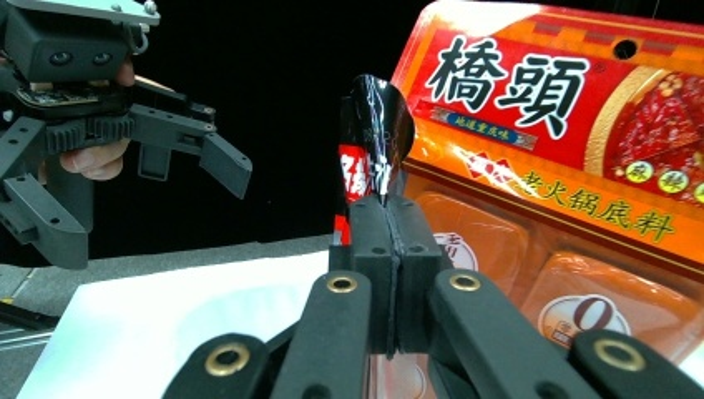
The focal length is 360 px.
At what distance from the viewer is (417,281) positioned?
3.17 inches

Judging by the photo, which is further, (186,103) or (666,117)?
(186,103)

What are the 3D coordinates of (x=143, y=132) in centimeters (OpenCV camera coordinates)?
(-12.7, -4.1, 22.0)

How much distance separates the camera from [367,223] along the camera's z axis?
93mm

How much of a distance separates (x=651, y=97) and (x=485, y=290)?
0.132 metres

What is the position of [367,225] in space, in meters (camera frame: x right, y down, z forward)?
(0.004, 0.007, 0.092)

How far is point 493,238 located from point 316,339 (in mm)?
140

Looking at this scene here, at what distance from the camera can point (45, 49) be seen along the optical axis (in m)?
0.162

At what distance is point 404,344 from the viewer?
8.3cm

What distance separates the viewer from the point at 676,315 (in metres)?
0.146

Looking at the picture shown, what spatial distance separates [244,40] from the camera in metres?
0.894

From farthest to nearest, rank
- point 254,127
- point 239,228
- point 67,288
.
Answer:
point 67,288 > point 239,228 > point 254,127

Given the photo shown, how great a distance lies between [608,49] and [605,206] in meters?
0.065

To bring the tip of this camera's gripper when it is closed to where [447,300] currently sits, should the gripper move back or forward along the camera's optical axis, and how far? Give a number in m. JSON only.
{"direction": "back", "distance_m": 0.046}

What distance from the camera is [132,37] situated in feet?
0.633

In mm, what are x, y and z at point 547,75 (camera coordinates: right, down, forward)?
(86, -54, 157)

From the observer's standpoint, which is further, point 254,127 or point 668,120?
point 254,127

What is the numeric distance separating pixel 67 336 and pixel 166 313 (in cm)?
7.7

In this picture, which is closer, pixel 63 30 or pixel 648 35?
pixel 648 35

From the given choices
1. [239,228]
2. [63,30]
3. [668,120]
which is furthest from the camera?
[239,228]

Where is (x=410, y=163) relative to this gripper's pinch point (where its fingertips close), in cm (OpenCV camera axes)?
(2.1, -2.5, 7.2)

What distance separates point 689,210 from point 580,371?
0.430 ft

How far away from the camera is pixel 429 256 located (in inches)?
3.13

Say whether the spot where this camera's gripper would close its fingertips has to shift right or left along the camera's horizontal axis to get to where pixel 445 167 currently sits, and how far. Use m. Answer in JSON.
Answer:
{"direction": "right", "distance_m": 0.037}

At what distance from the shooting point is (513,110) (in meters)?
0.163

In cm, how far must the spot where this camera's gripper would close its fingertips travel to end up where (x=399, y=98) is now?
5.2

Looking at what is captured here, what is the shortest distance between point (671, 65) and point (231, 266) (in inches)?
14.39
